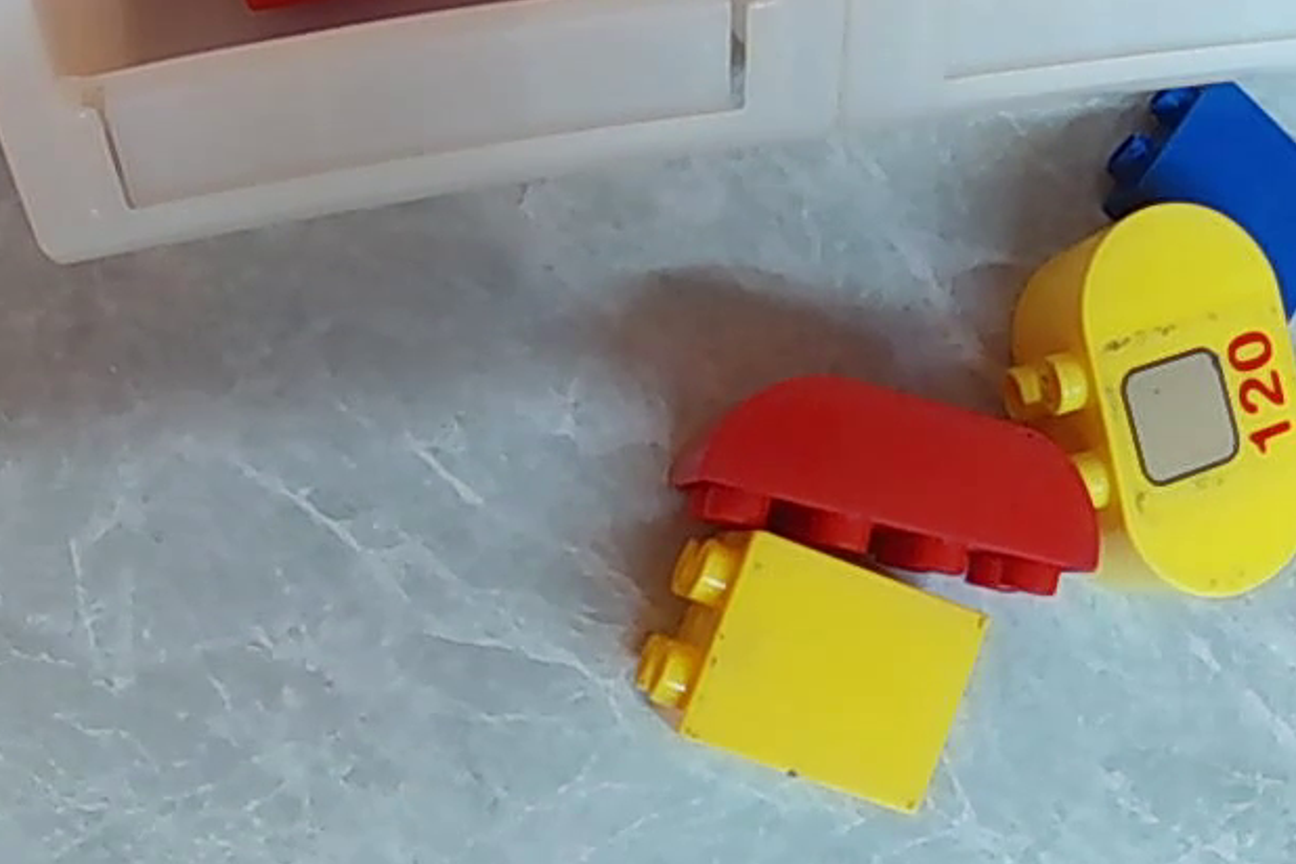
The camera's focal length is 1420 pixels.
Input: How much jaw opening does the red lego at column 833, row 462 require? No need to be exact.
Output: 25 millimetres
Input: From where this photo was taken, how far away is the blue brick at column 1215, row 149? No need to be exact.
Output: 228 millimetres
